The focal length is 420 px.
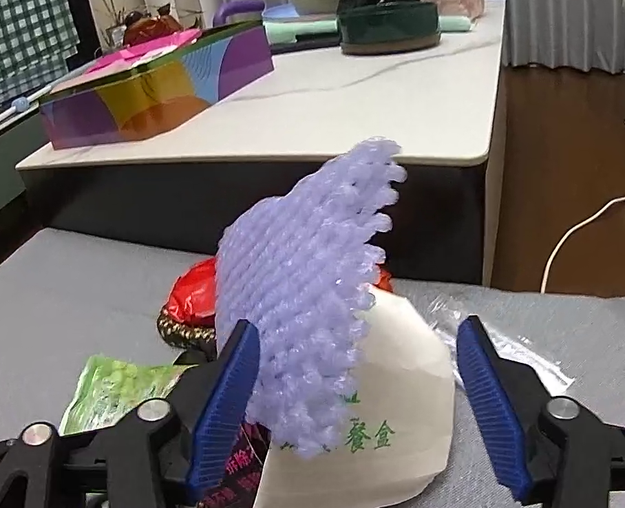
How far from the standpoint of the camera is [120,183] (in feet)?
1.276

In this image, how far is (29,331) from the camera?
35.4cm

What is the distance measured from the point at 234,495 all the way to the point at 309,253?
12.2 centimetres

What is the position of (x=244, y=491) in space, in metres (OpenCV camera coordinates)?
(-0.033, 0.107, 0.168)

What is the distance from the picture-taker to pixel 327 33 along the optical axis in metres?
0.647

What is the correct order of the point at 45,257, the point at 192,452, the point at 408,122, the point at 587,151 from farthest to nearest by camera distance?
the point at 587,151
the point at 45,257
the point at 408,122
the point at 192,452

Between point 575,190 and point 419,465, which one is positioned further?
point 575,190

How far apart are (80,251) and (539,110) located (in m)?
1.470

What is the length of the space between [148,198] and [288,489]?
31.3 centimetres

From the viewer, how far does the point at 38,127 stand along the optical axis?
4.027 feet

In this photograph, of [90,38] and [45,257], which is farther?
[90,38]

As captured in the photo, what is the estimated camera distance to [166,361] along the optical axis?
29.5cm

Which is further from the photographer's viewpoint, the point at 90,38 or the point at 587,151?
the point at 90,38

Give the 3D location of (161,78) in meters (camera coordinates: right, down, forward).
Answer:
(-0.153, -0.169, 0.374)

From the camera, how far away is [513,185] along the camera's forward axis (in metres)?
0.944

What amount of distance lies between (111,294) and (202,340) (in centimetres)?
15.8

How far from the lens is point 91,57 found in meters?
1.496

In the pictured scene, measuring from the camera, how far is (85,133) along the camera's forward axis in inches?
16.91

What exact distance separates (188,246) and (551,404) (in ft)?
1.199

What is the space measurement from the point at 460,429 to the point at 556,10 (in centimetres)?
205.9

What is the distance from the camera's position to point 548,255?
2.382 feet

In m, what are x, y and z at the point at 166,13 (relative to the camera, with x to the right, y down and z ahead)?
(-0.212, -0.328, 0.497)

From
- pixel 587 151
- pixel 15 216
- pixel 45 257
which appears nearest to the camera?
pixel 45 257
